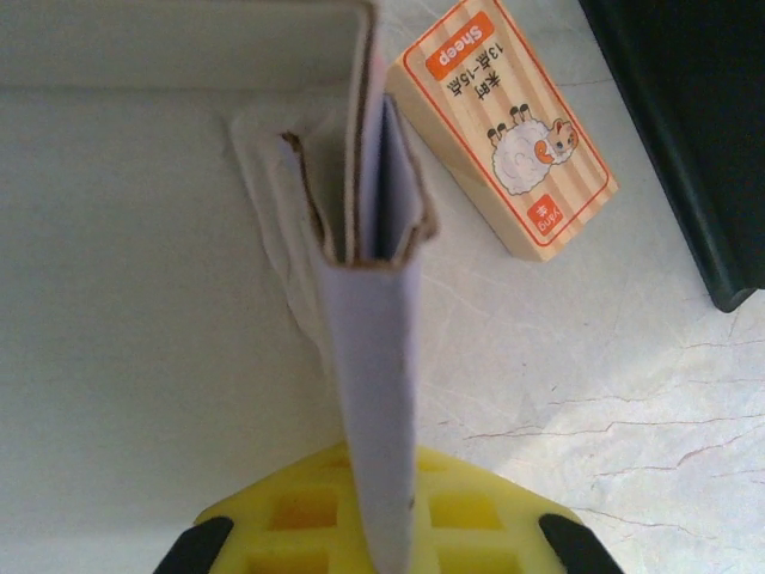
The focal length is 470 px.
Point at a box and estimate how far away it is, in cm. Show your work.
Location: (471, 84)
Edge pixels: (430, 30), (581, 227)
Span in the image = √((581 − 430)² + (227 − 30)²) = 248 px
Real span ≈ 5.8 cm
Distance = focal length × real span / span in the image = 470 × 5.8 / 248 = 11.0 cm
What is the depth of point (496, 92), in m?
0.105
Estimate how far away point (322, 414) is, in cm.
12.0
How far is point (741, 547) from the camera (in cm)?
17.2
